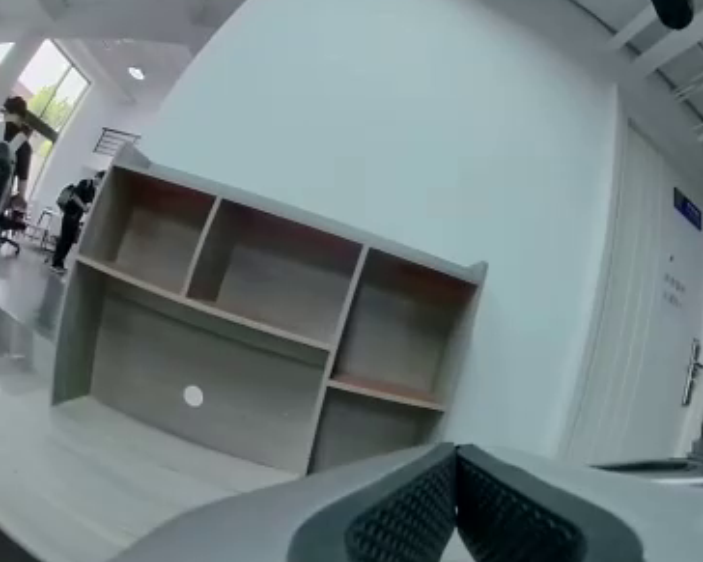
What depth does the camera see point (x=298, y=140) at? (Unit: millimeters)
752 millimeters.
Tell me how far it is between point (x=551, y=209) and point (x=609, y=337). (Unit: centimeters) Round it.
50 centimeters.
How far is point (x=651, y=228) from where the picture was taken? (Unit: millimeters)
775 millimeters.
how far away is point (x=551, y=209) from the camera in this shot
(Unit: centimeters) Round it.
74 centimeters.
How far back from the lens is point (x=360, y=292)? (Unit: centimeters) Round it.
71 centimeters.
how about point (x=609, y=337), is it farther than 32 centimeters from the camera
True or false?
True.
